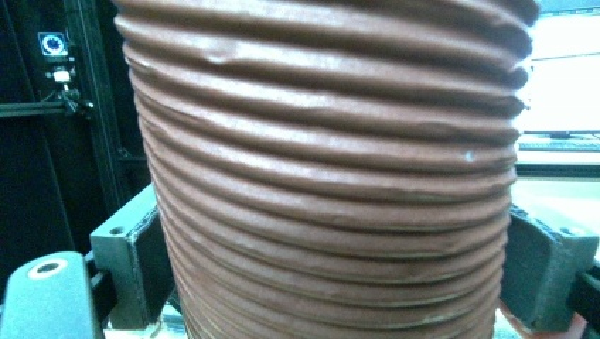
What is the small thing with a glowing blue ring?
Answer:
Apparently a mounted camera
Could you check which is nearer to the camera, the spot at pixel (570, 84) or the spot at pixel (82, 122)?
Answer:
the spot at pixel (82, 122)
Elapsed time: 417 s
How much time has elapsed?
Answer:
The elapsed time is 417 seconds.
What distance separates the spot at pixel (104, 24) from the spot at pixel (33, 139), in cm? A rough figure will do. Spell it out.
Answer:
forty-nine centimetres
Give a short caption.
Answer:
A close-up of a brown ribbed cylinder between two gripper jaws.
From where this photo was taken, how far away is the dark pole near (82, 57), in cm? A rough figure will do. Spell it out.
Answer:
one hundred ten centimetres
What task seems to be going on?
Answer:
A gripper seems to be grasping or approaching a brown ribbed object.
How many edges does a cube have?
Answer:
A cube has 12 edges.
